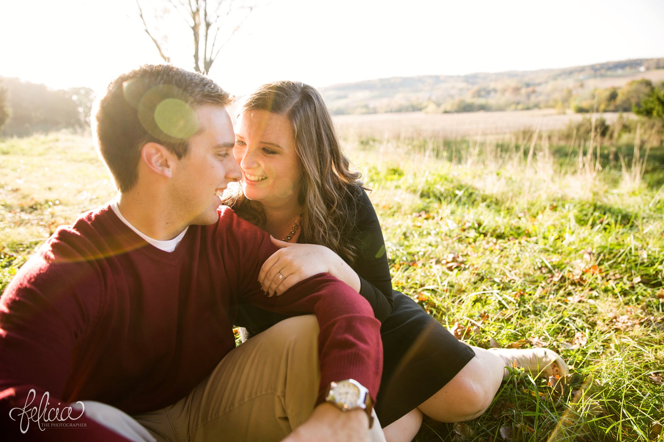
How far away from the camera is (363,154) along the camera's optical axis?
995 centimetres

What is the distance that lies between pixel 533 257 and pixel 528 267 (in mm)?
219

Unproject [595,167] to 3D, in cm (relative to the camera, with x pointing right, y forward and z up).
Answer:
(510, 770, 104)

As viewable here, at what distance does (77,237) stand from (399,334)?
1.68m

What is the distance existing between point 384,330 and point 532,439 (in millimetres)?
1016

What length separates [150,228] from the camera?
1727mm

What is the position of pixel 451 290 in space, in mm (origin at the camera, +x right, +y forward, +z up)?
(1119, 3738, -658)

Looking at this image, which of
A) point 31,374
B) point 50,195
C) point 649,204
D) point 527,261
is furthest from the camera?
point 50,195

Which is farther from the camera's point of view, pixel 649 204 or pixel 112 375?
pixel 649 204

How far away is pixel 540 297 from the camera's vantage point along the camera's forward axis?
3.62 metres

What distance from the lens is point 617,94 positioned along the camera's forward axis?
2030cm

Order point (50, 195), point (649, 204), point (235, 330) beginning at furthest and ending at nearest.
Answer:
point (50, 195) > point (649, 204) > point (235, 330)

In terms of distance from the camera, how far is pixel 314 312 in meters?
1.70

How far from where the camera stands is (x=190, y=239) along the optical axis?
189 centimetres

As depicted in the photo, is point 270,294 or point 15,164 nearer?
point 270,294

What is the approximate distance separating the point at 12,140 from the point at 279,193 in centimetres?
1774

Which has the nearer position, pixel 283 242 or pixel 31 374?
pixel 31 374

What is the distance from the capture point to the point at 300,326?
1618 mm

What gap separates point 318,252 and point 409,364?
84 centimetres

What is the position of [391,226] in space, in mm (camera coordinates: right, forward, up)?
(796, 5297, -73)

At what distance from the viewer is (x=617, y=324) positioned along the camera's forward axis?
3189 millimetres

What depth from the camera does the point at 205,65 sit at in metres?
11.1

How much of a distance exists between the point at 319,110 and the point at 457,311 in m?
2.07
